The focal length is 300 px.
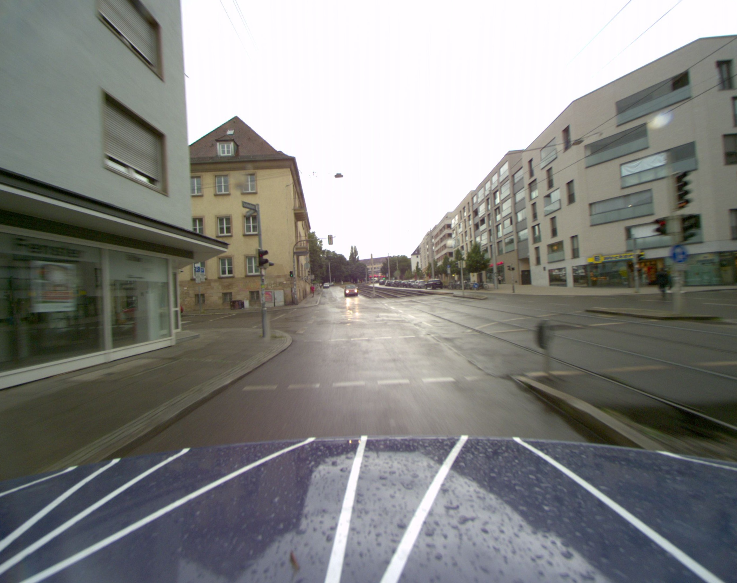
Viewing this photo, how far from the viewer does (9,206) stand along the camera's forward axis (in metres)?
3.92

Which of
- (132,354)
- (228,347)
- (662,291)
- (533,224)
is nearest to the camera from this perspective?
(132,354)

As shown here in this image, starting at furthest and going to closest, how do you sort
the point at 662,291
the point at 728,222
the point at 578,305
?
the point at 728,222, the point at 662,291, the point at 578,305

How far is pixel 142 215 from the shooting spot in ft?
23.4

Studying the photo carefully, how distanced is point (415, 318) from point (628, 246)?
26.7m

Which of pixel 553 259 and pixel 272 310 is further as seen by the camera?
pixel 553 259

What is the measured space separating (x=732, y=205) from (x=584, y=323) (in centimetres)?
2704

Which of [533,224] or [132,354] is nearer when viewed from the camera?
[132,354]

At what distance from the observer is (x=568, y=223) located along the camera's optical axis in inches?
1262

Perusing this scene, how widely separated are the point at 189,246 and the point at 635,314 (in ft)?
43.2

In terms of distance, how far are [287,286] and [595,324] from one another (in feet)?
76.4

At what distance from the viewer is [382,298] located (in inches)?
1030

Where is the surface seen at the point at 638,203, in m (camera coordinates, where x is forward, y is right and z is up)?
(26.34, 23.67, 7.69)

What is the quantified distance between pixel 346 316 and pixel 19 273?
12.4 m

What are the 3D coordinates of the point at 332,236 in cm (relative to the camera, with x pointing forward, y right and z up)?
(2733, -340, 510)

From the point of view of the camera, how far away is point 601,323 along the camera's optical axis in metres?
8.41

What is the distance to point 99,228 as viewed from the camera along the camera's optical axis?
5185 millimetres

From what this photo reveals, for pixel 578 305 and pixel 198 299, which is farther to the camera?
pixel 198 299

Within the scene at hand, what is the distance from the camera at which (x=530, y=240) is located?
40.5 meters

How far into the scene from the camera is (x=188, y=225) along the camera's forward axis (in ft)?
29.6

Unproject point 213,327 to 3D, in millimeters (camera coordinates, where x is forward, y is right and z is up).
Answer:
(14653, -7726, -1779)

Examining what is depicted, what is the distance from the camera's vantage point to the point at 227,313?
22161mm

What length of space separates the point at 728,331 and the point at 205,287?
30.2 metres
